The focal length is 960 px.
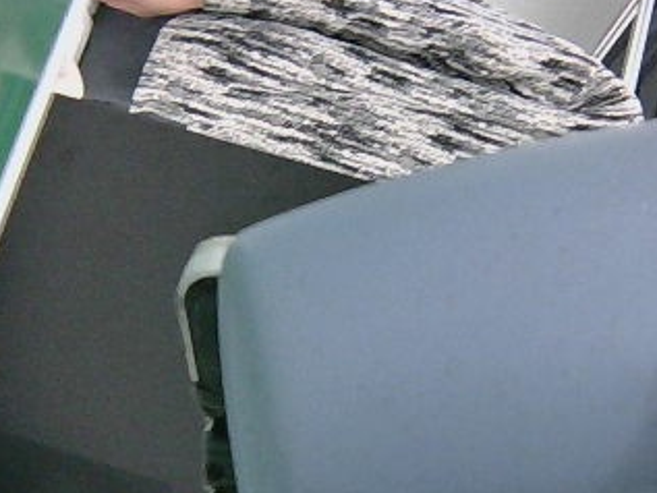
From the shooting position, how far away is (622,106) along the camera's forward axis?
126.6 cm

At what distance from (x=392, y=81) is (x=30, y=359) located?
0.74 meters

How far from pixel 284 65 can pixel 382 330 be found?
1112 mm

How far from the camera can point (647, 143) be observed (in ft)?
0.37

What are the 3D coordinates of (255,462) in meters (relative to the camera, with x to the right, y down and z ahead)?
(-0.008, 0.024, 0.108)

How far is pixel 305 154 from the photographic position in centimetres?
122.7

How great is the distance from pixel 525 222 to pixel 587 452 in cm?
2.6

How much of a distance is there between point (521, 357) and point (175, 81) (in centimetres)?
111.5

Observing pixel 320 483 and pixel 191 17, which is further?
pixel 191 17

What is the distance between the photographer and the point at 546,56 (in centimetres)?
124.8

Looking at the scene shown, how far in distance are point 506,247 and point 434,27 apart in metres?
1.15

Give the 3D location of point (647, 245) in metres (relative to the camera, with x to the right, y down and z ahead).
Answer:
(0.034, 0.000, 0.102)

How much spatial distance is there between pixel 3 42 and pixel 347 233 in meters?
0.15

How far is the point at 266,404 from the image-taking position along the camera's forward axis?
106 mm

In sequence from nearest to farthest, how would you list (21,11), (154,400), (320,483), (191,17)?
(320,483)
(21,11)
(154,400)
(191,17)

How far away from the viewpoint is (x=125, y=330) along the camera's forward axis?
58.6 centimetres

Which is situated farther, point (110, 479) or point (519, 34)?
point (519, 34)

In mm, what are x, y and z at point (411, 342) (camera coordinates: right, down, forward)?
(9, 10, 103)

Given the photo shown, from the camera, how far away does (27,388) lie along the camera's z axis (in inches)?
23.31

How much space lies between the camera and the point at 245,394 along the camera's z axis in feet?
0.36

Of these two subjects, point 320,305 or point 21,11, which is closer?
point 320,305

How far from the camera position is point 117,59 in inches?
47.59

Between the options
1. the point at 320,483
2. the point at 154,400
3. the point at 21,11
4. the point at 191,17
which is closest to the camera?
the point at 320,483
